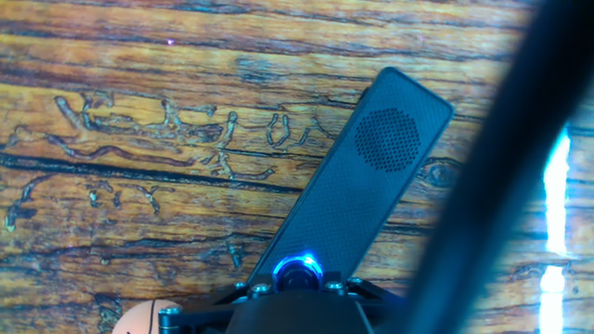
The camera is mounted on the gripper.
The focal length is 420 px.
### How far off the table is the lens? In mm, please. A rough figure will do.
335 millimeters

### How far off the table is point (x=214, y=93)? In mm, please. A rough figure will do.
0 millimeters

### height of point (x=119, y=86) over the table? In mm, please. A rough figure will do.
0 millimeters

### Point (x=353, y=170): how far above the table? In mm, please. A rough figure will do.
55 millimeters

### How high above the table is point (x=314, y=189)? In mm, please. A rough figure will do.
53 millimeters

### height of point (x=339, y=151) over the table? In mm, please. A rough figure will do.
54 millimeters

